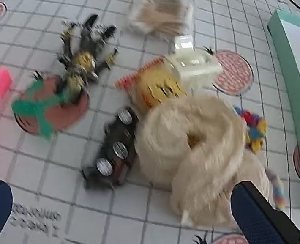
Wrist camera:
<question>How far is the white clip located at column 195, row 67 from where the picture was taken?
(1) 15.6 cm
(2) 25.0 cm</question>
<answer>(2)</answer>
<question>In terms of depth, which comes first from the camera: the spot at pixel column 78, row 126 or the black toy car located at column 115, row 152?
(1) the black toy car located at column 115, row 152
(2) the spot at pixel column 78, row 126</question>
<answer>(1)</answer>
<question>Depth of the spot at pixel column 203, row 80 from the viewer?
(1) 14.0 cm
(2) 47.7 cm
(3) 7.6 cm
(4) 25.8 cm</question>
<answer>(4)</answer>
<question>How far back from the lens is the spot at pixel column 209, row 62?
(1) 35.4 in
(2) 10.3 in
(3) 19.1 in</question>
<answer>(2)</answer>
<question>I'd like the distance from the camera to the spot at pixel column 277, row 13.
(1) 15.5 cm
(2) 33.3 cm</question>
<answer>(2)</answer>
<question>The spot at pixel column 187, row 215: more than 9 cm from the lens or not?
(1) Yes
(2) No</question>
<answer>(1)</answer>
